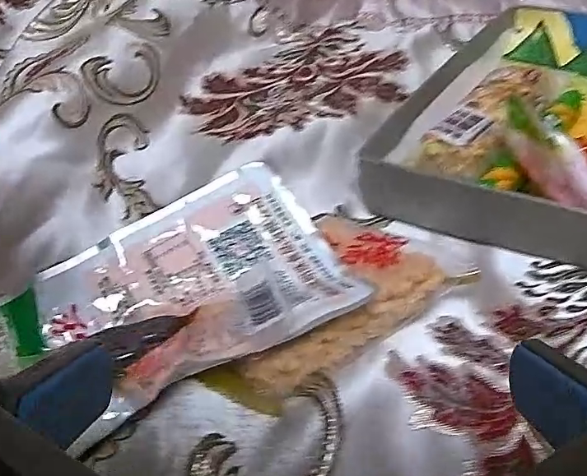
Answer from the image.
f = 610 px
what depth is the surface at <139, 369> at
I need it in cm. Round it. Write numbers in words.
twenty centimetres

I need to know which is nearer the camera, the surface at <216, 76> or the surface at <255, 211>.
the surface at <255, 211>

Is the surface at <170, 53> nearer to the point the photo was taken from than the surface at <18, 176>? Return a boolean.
false

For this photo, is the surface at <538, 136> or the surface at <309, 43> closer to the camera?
the surface at <538, 136>

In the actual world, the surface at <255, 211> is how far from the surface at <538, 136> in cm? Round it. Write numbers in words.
fourteen centimetres

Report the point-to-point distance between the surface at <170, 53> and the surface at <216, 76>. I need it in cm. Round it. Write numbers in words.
five centimetres

